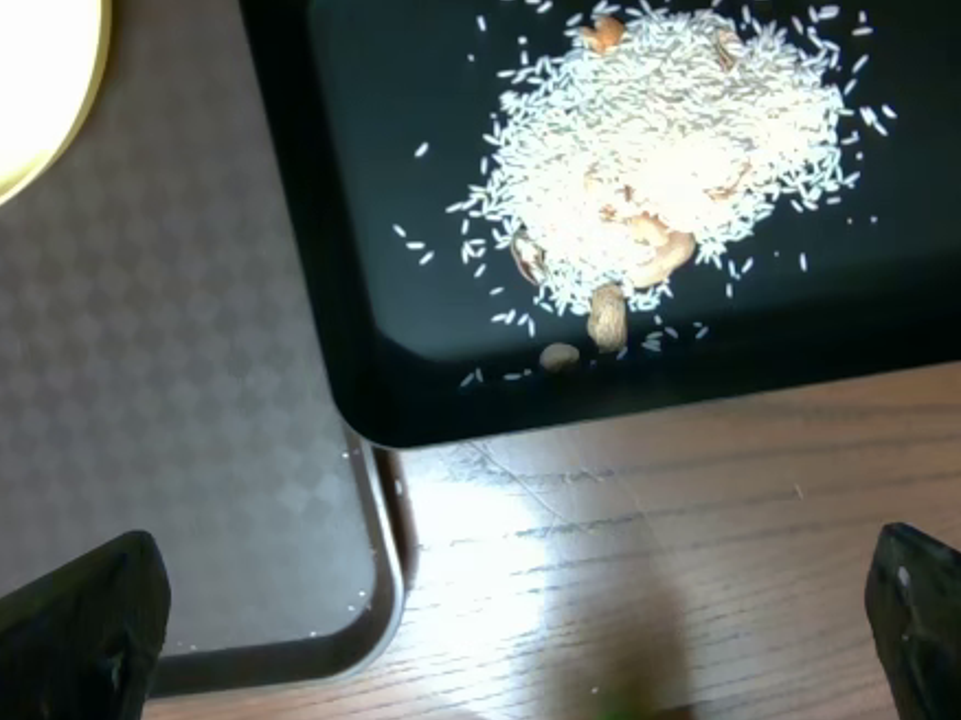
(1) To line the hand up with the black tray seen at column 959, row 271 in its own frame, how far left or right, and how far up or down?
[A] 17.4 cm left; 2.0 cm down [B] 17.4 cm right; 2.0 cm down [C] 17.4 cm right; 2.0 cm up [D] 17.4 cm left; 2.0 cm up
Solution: [B] 17.4 cm right; 2.0 cm down
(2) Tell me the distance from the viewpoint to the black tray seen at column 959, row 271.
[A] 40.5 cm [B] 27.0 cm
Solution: [B] 27.0 cm
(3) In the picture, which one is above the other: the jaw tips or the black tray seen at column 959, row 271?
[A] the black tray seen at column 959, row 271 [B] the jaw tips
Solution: [A] the black tray seen at column 959, row 271
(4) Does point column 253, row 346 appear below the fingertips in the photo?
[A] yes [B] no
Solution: [B] no
